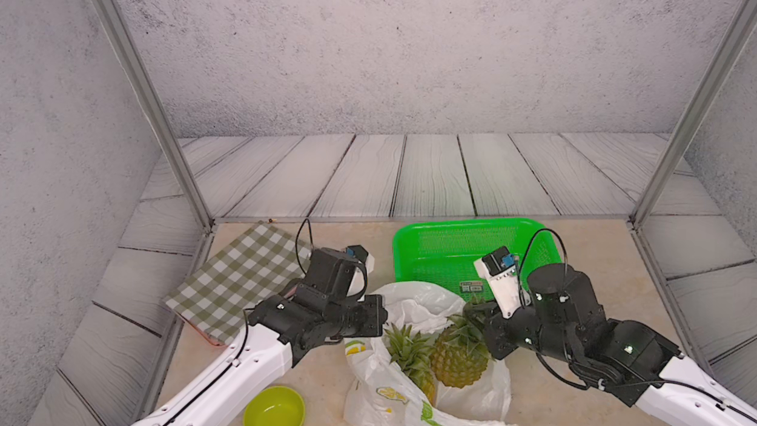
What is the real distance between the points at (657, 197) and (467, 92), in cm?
58.6
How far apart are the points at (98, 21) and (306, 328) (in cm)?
73.8
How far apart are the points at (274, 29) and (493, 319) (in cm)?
70.5
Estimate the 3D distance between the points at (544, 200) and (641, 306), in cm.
36.3
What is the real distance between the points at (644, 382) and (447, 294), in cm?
43.6
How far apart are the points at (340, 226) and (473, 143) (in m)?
0.411
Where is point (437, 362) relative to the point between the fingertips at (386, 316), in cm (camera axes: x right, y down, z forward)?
8.8, 7.6, -2.1
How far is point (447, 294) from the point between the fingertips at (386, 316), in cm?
13.6
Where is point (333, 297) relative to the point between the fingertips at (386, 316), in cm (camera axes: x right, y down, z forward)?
-6.8, -5.0, -17.7
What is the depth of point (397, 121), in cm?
105.8
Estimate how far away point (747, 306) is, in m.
0.895
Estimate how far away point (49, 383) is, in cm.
71.4
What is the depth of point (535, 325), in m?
0.594
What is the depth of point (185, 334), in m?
1.019
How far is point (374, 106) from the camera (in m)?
1.031
